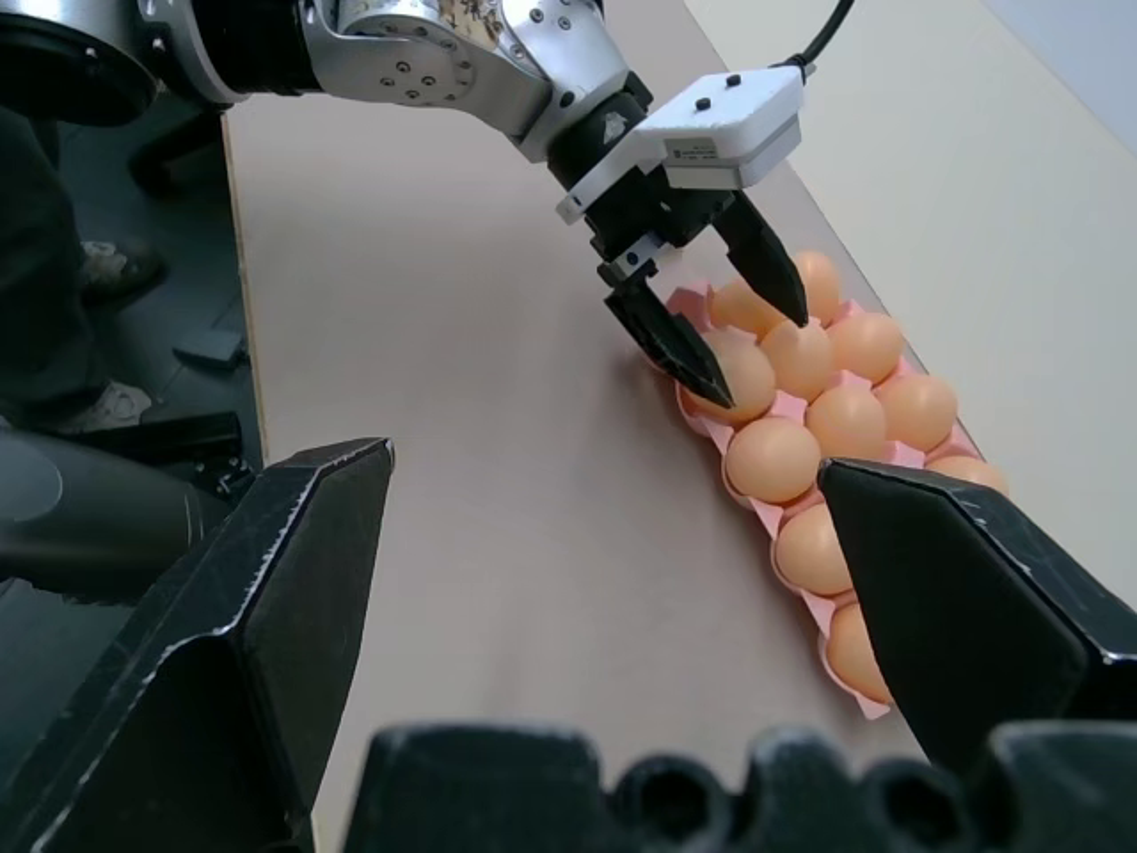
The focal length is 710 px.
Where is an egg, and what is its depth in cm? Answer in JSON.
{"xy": [771, 461], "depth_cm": 31.3}
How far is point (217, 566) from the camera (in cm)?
6.2
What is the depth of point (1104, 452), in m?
0.429
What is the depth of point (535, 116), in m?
0.293
